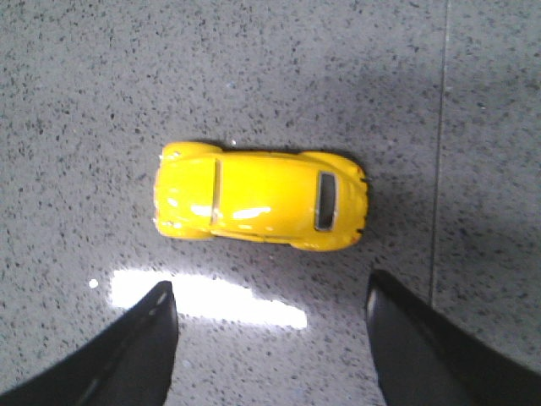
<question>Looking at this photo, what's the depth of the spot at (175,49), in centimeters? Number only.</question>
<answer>22.9</answer>
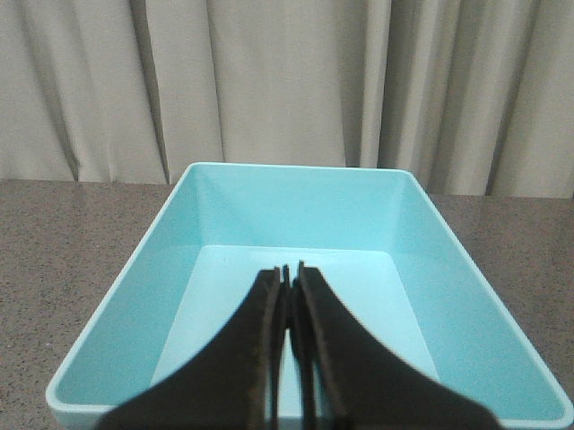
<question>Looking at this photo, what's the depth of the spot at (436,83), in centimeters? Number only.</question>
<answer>65.7</answer>
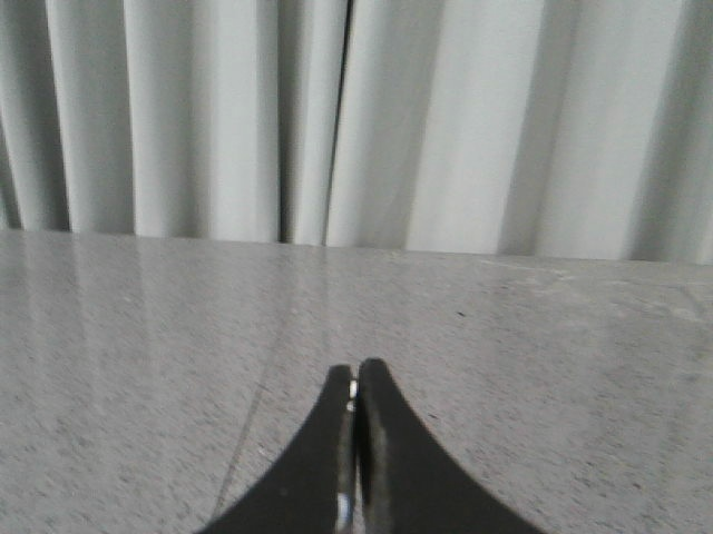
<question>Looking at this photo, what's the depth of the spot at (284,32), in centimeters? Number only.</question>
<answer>65.9</answer>
